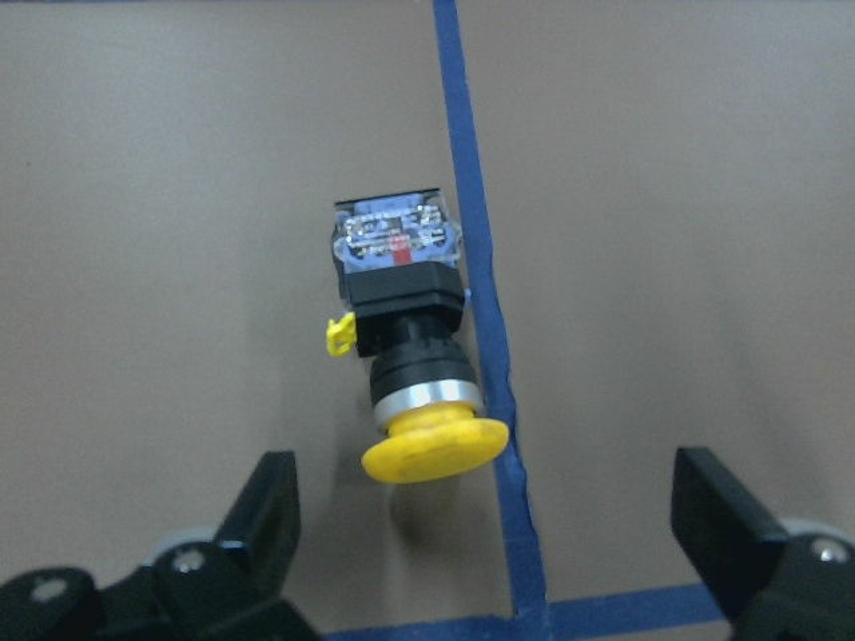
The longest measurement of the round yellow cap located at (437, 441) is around 37 mm.
